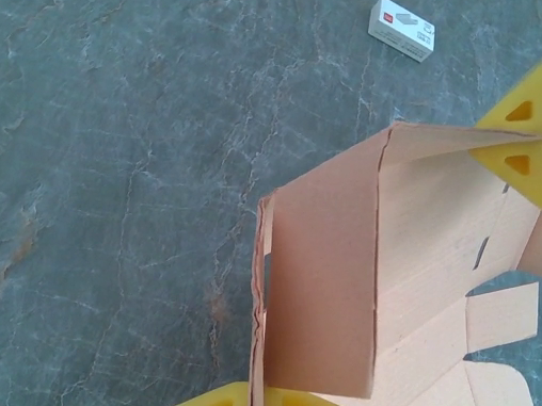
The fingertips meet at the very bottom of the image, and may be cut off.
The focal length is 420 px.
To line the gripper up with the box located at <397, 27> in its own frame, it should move 11.2 cm to the right and 8.6 cm up.
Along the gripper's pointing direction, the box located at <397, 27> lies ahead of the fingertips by 31.3 cm.
